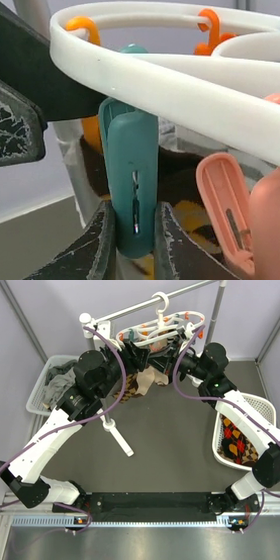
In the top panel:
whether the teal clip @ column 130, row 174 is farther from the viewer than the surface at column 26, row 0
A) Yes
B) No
B)
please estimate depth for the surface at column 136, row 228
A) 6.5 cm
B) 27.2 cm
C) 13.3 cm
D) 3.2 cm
C)
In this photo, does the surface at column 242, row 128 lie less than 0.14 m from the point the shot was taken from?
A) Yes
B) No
A)
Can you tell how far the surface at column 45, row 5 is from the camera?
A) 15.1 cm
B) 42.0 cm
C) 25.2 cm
C)
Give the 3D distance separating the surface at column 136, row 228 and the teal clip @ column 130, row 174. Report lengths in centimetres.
2.1 cm
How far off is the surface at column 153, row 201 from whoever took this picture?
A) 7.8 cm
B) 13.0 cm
B)
